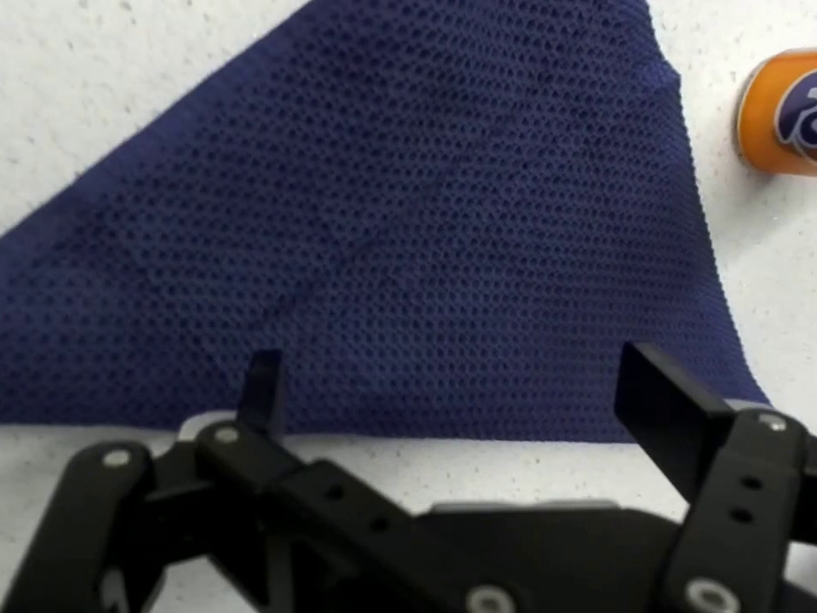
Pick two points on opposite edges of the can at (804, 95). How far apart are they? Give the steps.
Real size ≈ 5.4 cm
Endpoints: (804, 49), (804, 174)
Size in the image = 174 − 49 = 125 px
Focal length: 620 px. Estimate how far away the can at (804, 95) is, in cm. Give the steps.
Distance = focal length × real size / size in the image = 620 × 5.4 / 125 = 26.8 cm
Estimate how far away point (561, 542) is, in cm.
8.5
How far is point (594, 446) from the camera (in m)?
0.33
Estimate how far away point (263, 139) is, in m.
0.22
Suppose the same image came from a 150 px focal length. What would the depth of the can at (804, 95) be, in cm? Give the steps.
Distance = focal length × real size / size in the image = 150 × 5.4 / 125 = 6.5 cm
